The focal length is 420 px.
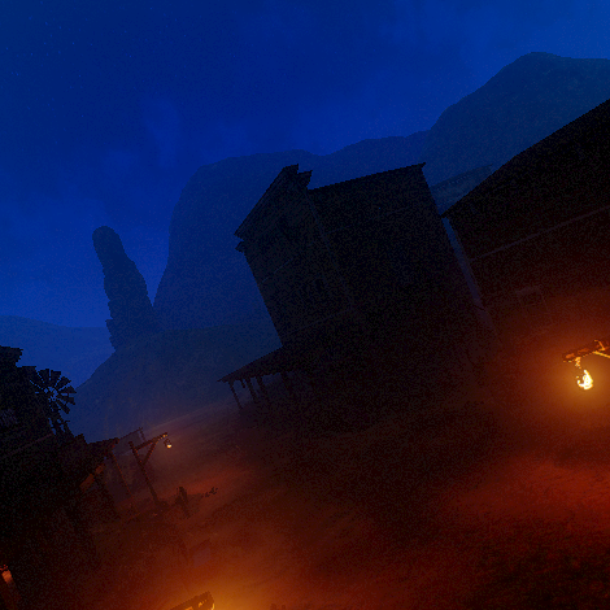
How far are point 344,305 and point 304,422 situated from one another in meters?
6.45

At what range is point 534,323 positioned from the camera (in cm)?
1583

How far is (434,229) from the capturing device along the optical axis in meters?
24.7

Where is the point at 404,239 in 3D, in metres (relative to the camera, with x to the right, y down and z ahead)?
(5.48, -3.55, 23.54)

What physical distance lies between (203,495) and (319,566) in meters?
9.98

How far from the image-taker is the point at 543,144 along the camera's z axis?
14.7 meters

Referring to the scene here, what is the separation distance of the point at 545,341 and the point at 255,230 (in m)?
18.8

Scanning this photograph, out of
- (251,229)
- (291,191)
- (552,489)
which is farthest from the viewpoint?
(251,229)

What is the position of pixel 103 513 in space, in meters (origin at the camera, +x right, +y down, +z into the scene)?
(-8.02, 8.27, 15.65)

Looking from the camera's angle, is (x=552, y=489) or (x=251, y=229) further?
(x=251, y=229)

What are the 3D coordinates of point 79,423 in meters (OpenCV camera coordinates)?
(-40.26, 21.29, 71.79)

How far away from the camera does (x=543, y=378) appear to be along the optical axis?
593 inches

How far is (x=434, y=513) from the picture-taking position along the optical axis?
31.1 ft

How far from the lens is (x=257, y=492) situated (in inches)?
603

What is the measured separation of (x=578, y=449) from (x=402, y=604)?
5.84 m

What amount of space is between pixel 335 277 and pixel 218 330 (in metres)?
48.7

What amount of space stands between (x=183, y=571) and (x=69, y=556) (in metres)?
5.62

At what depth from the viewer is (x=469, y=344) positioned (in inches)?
953

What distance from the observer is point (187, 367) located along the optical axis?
6288cm

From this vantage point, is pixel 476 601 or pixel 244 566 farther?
pixel 244 566

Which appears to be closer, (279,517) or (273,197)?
(279,517)

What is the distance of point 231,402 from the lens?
4575 centimetres

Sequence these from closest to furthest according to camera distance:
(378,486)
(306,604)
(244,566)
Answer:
(306,604)
(244,566)
(378,486)
